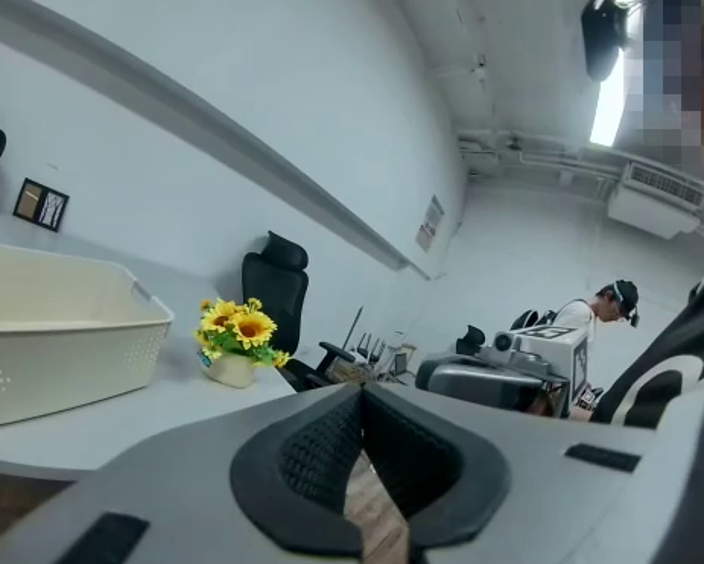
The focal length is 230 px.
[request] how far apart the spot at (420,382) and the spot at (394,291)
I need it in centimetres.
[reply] Best guess: 225.8 cm.
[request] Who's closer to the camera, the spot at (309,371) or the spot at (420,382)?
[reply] I'd say the spot at (420,382).
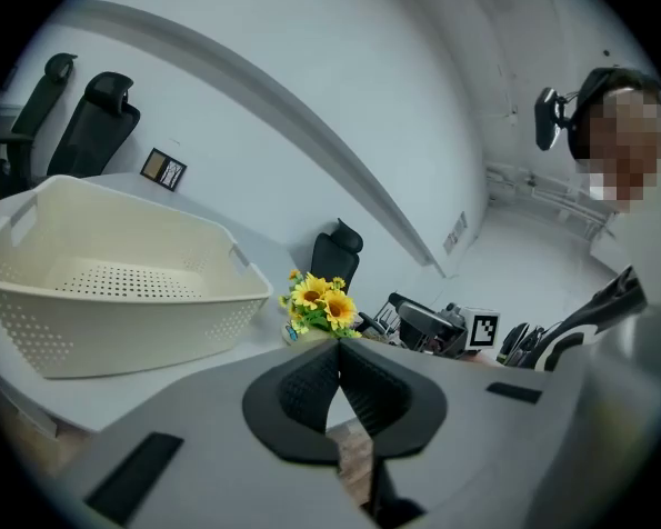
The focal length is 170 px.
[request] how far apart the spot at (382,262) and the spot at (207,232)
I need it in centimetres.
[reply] Best guess: 149.2 cm.
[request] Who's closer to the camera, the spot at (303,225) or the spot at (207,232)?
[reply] I'd say the spot at (207,232).
